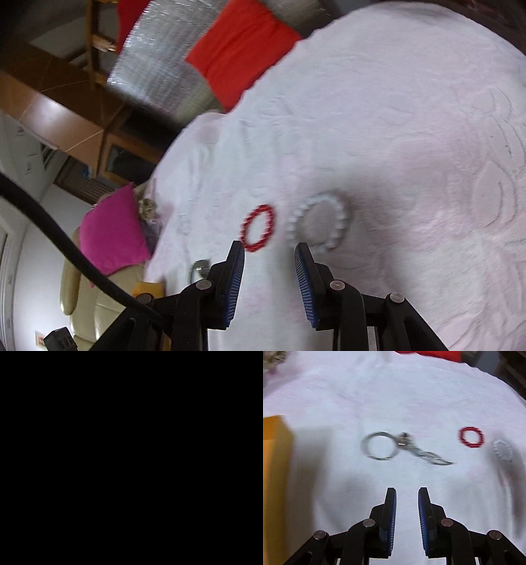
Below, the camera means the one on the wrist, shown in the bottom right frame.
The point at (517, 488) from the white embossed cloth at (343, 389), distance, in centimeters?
47.3 cm
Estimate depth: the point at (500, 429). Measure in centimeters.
35.8 cm
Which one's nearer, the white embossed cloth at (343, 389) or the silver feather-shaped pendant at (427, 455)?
The silver feather-shaped pendant
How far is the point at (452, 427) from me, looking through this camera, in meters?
0.328 m
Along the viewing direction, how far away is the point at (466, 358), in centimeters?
85.6 cm
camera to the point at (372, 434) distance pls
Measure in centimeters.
29.9 cm
